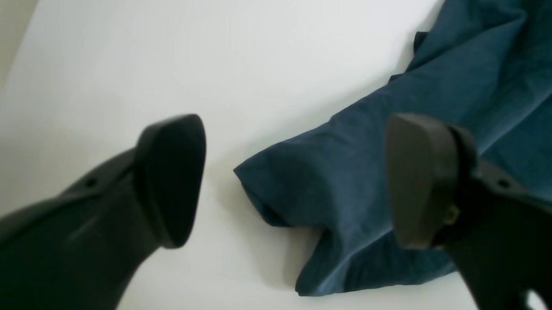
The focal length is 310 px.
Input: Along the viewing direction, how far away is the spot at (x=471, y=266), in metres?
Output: 0.074 metres
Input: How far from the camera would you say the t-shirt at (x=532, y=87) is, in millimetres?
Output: 228 millimetres
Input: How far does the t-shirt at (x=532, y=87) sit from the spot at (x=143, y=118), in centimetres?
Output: 31.8 centimetres
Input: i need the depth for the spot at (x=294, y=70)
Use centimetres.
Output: 26.7 centimetres
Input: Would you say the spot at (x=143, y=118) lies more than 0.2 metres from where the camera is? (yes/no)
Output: yes
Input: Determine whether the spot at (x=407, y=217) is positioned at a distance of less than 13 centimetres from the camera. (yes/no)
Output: yes
